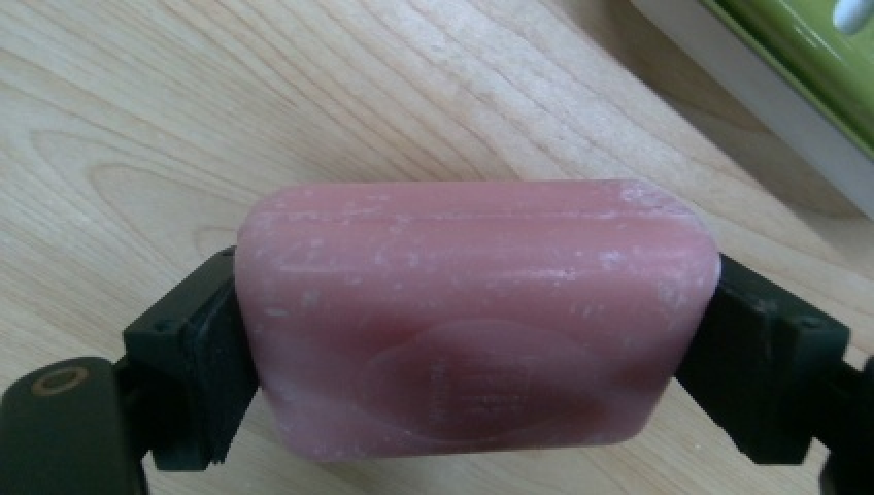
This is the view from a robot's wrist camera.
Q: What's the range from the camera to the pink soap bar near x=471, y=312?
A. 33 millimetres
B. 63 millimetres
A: B. 63 millimetres
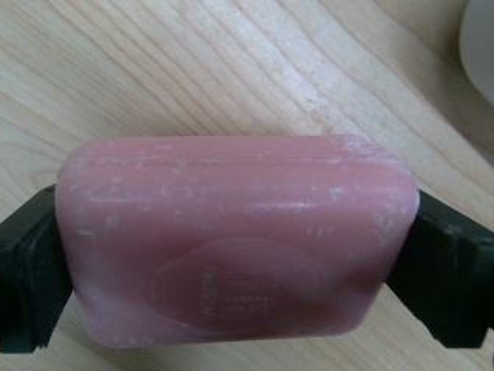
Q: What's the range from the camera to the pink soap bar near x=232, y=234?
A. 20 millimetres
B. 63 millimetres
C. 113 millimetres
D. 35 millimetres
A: B. 63 millimetres
